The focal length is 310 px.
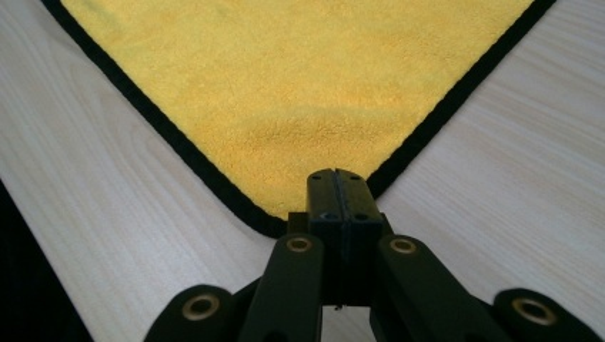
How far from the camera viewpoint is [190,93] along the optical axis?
7.35 inches

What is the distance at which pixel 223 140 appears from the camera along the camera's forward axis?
16.8 centimetres

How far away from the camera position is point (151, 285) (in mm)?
136

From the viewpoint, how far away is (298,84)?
183 millimetres

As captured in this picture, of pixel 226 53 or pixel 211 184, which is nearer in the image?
pixel 211 184

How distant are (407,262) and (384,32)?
0.575 ft

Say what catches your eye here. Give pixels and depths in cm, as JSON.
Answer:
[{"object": "cloth", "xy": [307, 86], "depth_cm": 18.2}]

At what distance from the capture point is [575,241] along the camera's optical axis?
5.12 inches

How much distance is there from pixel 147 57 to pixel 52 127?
71 millimetres

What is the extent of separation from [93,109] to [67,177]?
0.047 m

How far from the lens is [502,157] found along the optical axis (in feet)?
0.496

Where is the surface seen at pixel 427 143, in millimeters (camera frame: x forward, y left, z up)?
(158, -64, 14)

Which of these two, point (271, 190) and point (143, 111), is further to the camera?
point (143, 111)

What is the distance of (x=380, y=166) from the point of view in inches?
6.01

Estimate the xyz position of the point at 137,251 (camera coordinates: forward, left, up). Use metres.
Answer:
(0.144, 0.077, -0.038)

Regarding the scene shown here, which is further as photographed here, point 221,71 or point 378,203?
point 221,71

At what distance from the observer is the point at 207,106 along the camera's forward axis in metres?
0.181

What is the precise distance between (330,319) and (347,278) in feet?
0.187
